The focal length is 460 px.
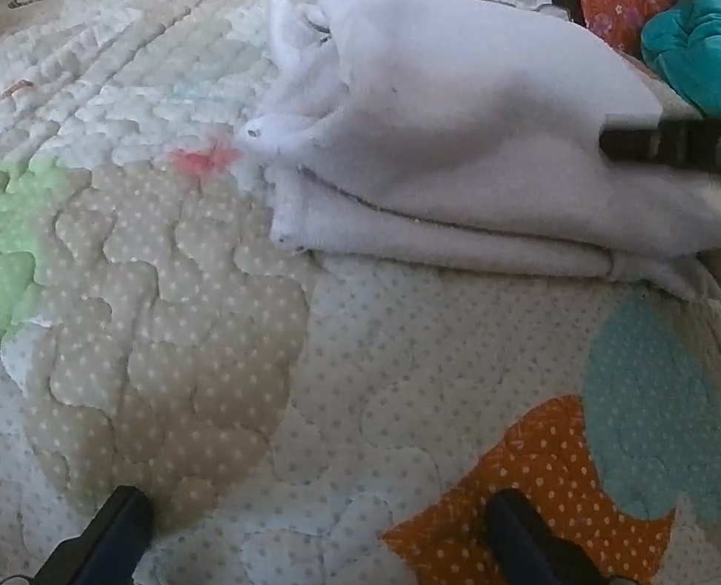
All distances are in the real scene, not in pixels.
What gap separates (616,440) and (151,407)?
0.461 feet

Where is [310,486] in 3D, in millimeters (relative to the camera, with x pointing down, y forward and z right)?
(48, 104, -12)

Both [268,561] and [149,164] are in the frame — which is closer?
[268,561]

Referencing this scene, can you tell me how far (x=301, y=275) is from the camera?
0.455 ft

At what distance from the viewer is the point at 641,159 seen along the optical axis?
148 millimetres

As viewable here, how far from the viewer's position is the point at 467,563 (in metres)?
0.101

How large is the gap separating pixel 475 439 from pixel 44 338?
0.419ft

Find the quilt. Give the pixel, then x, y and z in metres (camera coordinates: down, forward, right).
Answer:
(149,329), at (0.009, 0.118, -0.059)

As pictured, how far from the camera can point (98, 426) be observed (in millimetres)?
100

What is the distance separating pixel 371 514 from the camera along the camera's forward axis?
0.103m

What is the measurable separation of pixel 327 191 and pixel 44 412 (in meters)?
0.107

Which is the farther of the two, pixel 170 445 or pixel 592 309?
pixel 592 309

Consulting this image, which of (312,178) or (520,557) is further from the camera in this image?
(312,178)

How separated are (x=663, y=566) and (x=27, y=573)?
18.9 centimetres

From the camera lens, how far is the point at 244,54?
0.835ft

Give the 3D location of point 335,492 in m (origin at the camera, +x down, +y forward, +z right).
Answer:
(0.049, 0.104, -0.006)

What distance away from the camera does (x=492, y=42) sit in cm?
17.3

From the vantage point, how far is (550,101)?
15.6cm
